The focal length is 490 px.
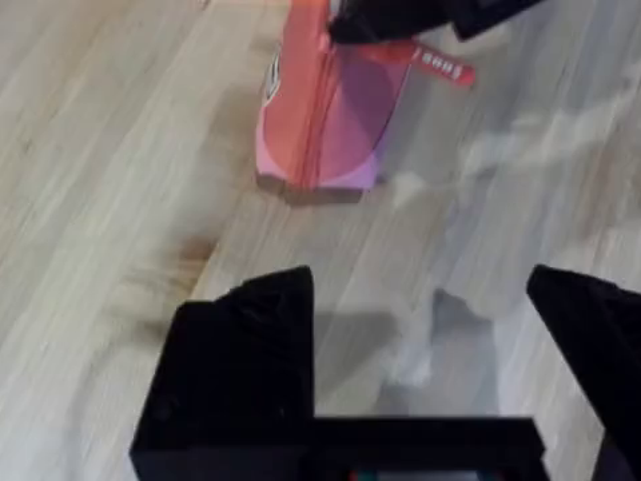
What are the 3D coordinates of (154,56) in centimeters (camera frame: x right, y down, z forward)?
(-12.2, -13.4, 35.5)

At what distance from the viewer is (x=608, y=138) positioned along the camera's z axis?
0.380 meters

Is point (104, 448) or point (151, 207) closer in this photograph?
point (104, 448)

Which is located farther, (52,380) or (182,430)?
(52,380)

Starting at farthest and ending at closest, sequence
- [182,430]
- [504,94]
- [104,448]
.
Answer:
[504,94] → [104,448] → [182,430]

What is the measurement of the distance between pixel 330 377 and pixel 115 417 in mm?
136

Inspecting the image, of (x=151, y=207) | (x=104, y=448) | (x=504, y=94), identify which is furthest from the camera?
(x=504, y=94)

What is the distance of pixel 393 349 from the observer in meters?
0.324

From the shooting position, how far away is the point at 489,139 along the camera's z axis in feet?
1.208

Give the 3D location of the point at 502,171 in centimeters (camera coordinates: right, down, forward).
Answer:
(13.5, -5.1, 36.3)

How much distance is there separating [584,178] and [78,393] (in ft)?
1.253

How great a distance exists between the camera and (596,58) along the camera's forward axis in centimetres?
39.6

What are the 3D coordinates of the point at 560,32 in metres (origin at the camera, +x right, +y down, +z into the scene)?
(0.194, -0.168, 0.399)

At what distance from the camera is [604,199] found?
366mm

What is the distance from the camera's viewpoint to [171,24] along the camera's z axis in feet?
1.191

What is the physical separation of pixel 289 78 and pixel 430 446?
0.241m

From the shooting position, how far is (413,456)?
100mm

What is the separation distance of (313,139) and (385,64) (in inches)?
2.41

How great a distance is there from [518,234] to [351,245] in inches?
4.80

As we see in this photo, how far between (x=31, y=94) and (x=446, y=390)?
35.0 centimetres

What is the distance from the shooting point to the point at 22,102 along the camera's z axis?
336 mm

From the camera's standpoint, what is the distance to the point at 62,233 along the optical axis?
318 mm

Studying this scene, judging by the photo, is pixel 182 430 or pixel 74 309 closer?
pixel 182 430
